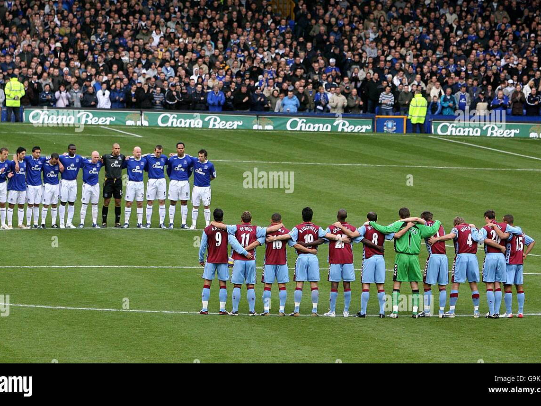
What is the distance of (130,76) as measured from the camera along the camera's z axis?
43236mm

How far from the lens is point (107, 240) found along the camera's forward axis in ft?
83.7

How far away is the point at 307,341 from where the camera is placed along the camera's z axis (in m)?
16.7

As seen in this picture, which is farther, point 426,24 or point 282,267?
point 426,24

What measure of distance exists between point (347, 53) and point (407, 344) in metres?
31.4

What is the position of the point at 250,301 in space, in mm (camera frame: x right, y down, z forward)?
(-388, 1912, 18577)

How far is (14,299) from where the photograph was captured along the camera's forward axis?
1946 cm

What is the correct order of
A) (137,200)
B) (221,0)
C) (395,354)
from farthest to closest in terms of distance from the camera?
(221,0), (137,200), (395,354)

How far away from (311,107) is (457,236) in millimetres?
25323

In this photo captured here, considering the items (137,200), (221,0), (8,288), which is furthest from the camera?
(221,0)

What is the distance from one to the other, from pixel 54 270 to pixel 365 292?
776 cm

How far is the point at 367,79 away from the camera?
44.4 meters

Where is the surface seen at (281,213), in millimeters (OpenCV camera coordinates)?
(327, 327, 28595)

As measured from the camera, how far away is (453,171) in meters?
36.1

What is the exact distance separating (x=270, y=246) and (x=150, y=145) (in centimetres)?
1974

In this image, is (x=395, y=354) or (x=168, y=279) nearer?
(x=395, y=354)

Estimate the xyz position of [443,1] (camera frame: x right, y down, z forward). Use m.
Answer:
(9.45, -11.00, 52.08)

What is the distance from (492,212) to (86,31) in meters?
30.8

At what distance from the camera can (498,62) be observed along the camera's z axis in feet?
154

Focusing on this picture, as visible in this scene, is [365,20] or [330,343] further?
[365,20]

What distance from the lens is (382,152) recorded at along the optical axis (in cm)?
3898

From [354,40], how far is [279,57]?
408cm

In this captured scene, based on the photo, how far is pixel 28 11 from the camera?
4560 cm
